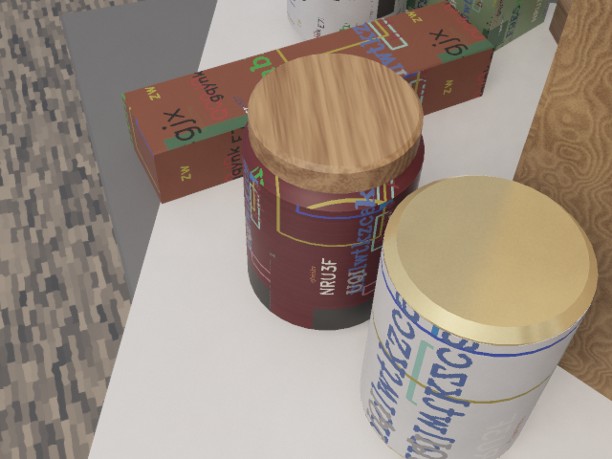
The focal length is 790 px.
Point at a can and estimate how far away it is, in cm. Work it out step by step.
Pixel: (470, 315)
Edges: (373, 304), (571, 337)
Size in the image = √((571 − 373)² + (337 − 304)²) = 201 px
True size ≈ 7.0 cm
Depth = focal length × true size ÷ size in the image = 790 × 7.0 ÷ 201 = 27.5 cm
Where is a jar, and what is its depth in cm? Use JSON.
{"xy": [326, 184], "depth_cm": 29.7}
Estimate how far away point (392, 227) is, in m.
0.28
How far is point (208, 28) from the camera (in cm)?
52.6
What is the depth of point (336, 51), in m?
0.45
